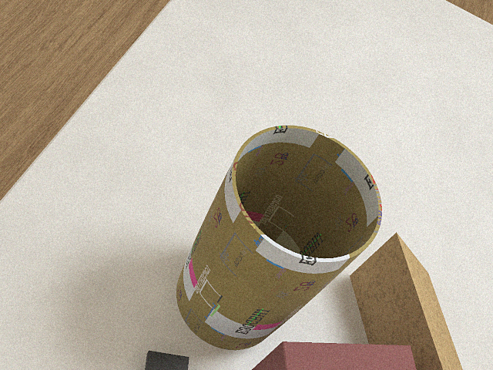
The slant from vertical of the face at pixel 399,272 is 0 deg.
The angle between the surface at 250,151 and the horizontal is 90 deg.
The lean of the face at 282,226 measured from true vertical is 2 deg.
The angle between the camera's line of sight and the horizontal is 52 deg.
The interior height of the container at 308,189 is 12.5 cm.
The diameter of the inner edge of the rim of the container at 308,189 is 7.0 cm.
